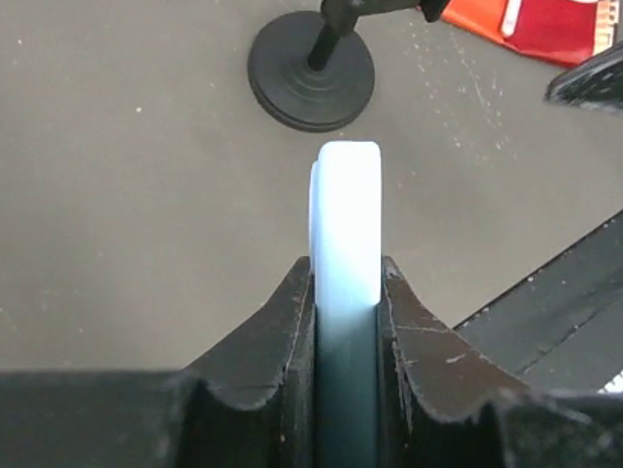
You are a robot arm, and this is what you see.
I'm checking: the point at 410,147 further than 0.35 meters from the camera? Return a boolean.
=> true
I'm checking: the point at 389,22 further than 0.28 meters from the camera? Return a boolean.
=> true
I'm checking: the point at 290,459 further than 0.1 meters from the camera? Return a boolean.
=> false
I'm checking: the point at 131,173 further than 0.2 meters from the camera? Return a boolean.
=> true
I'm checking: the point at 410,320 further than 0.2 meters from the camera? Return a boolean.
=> false
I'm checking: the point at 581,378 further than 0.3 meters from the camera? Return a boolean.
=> true
